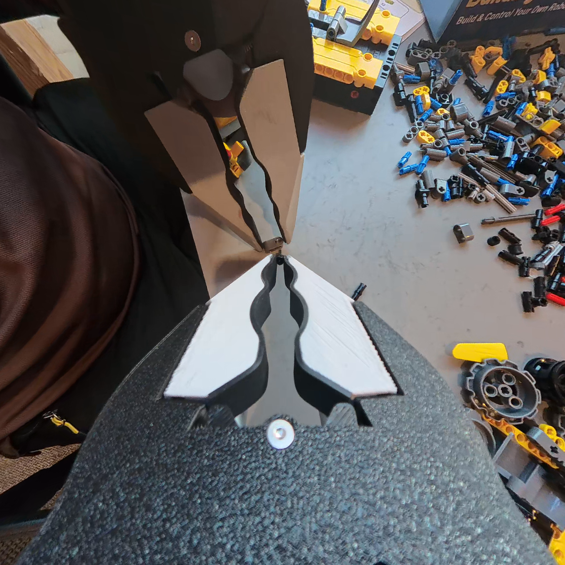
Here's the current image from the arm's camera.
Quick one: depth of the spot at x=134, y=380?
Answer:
Around 0.067 metres
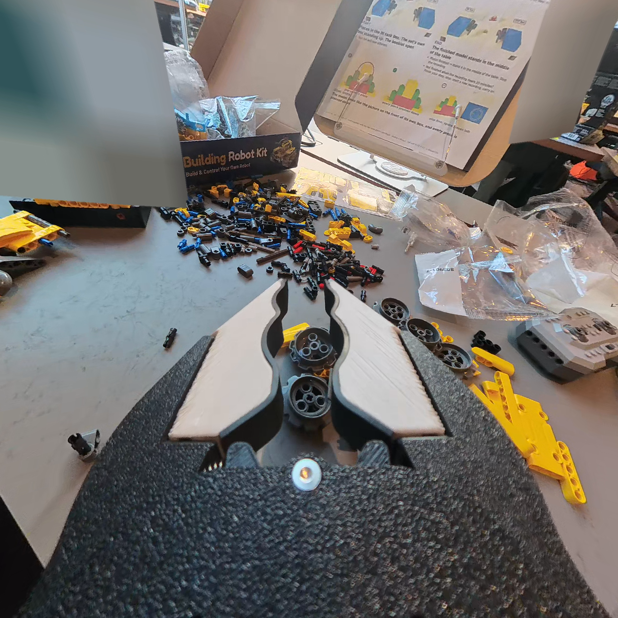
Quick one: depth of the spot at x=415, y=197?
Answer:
Around 0.369 metres
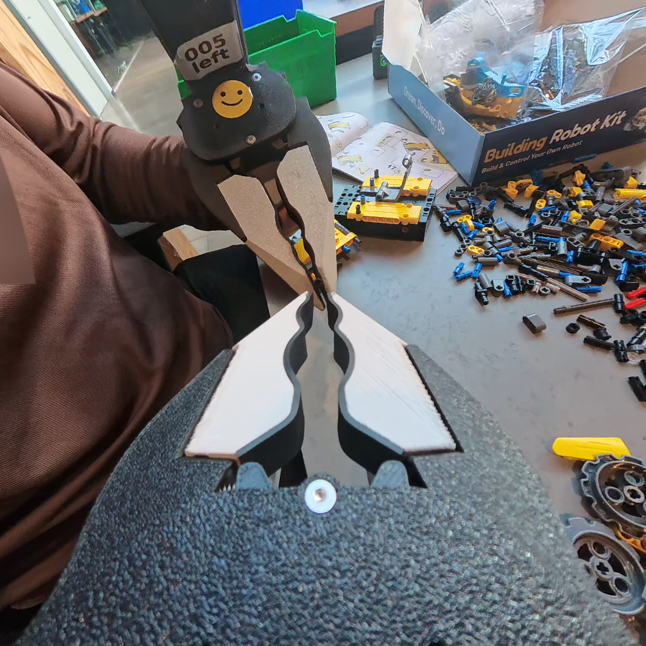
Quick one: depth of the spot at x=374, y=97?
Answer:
Around 0.505 metres
